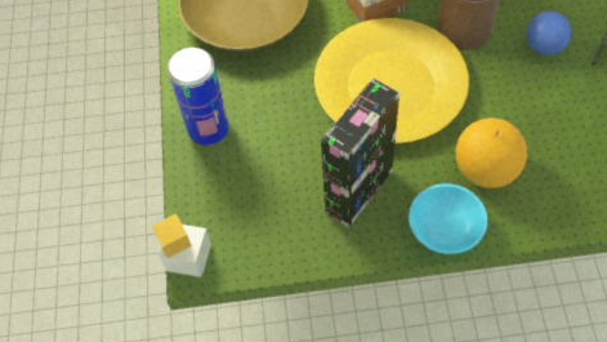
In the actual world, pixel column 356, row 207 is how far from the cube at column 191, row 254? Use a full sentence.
The distance of pixel column 356, row 207 from the cube at column 191, row 254 is about 0.195 meters.

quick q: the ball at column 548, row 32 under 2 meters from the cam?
yes

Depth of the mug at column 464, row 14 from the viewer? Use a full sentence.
In camera coordinates, the mug at column 464, row 14 has a depth of 0.994 meters.

